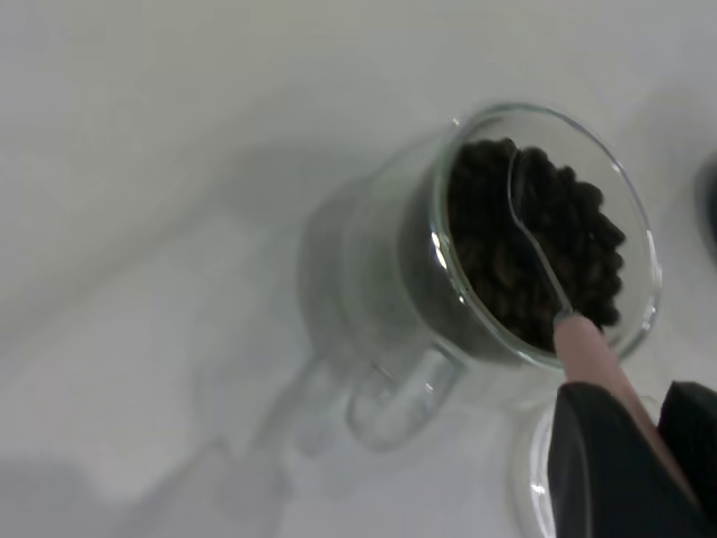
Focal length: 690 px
From where this photo was taken, how far away is the beans at (505, 270)? In centimetres, please. Number only. 21.6
Estimate the distance from the camera to the point at (397, 495). In centimetres, please. Number only. 25.9
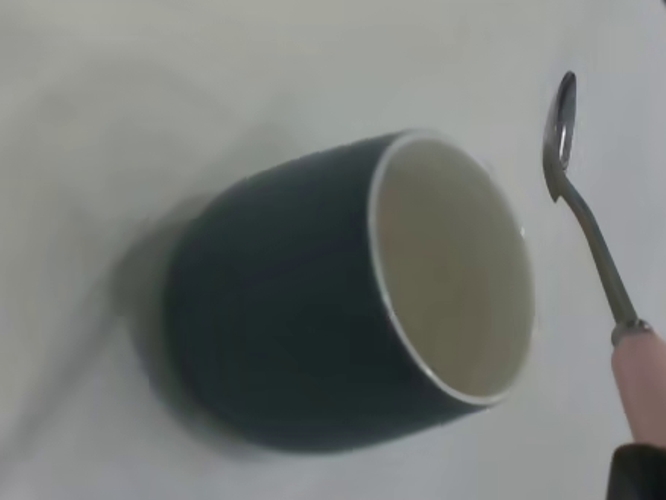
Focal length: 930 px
From where this photo was taken, how far away is the point at (164, 172)? In centimetres, please. Number only. 32.2
Estimate the distance from the camera to the grey cup at (298, 301). In centimetres, please. Number only. 25.5
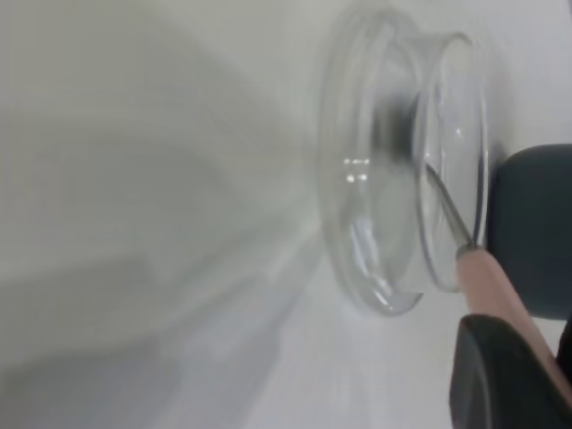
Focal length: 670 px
From where this photo was taken, how far away is the point at (221, 414)? In centimetres, please. Number only. 13.9
Estimate the distance from the camera to the lid at (354, 216). In centimetres, please. Number only. 19.4
